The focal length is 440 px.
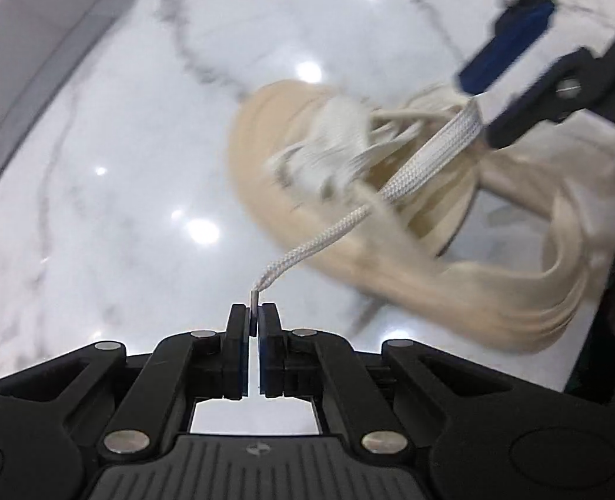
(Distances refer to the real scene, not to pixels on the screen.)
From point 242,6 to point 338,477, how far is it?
46.1 cm

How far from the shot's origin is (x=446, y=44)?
1.061 feet

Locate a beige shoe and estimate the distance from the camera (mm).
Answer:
[301, 147], 232 mm

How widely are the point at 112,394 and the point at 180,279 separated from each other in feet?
0.768

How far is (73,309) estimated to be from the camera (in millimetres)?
338

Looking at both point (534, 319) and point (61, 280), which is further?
point (61, 280)

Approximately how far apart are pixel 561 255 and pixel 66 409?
18.4 centimetres

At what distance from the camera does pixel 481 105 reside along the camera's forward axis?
0.974 ft

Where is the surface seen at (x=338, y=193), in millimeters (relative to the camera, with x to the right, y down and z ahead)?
(15, -26, 205)

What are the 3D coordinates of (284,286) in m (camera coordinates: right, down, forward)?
(-0.015, 0.024, 0.294)

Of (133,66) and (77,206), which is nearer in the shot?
(77,206)

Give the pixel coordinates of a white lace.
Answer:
(394, 183)

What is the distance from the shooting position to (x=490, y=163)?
8.71 inches

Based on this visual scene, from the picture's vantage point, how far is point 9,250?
1.270 feet

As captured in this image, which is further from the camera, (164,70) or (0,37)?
(0,37)

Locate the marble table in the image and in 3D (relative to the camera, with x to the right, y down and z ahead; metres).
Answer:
[130, 171], at (-0.160, -0.070, 0.371)

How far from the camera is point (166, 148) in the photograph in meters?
0.367

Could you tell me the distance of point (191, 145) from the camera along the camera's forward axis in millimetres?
361

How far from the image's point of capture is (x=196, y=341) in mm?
116
